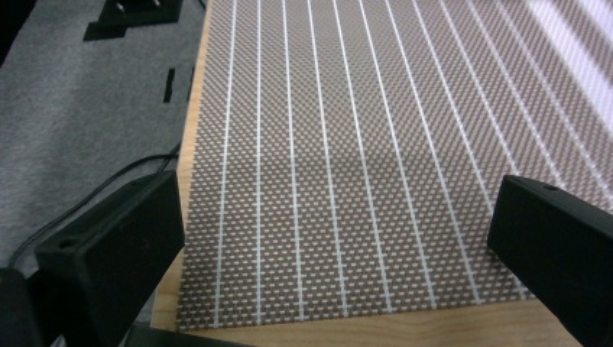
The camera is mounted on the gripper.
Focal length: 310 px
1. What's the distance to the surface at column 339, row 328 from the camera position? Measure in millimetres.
Around 100 mm.
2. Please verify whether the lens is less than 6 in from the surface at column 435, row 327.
Yes.
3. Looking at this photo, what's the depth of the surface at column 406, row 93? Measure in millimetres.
Somewhere near 141 mm.
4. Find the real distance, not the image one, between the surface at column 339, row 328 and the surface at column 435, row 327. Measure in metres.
roughly 0.030 m
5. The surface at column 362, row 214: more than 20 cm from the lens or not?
No.
